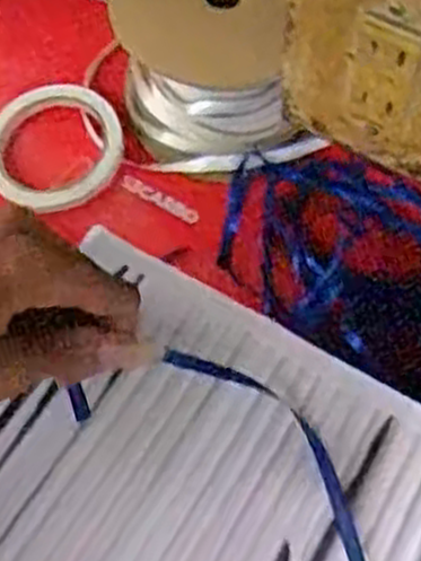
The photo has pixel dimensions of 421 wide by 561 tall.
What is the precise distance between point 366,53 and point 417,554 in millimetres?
205

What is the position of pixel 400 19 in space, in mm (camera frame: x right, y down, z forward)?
(76, -105, 349)

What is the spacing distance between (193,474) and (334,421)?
0.209 feet

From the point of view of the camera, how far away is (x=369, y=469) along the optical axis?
0.387 m

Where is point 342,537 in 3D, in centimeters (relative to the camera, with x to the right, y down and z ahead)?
(5.3, 10.1, 37.5)

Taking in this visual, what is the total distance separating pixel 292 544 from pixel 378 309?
0.264 meters

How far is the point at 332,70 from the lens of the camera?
39.6cm

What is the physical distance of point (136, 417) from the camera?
0.397m

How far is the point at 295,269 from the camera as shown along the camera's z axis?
0.608 metres

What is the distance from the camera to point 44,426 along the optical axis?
0.395m

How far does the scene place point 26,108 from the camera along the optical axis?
0.656 meters

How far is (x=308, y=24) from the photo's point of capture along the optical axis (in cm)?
38.3

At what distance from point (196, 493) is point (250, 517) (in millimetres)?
24

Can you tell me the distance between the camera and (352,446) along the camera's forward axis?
391 millimetres

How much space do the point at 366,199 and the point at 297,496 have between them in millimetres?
282

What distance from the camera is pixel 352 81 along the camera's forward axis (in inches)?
15.51

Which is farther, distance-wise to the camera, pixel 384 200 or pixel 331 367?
pixel 384 200

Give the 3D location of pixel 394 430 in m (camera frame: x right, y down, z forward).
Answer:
(0.078, 0.062, 0.391)

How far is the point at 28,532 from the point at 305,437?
11.9 centimetres

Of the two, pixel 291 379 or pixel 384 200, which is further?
pixel 384 200
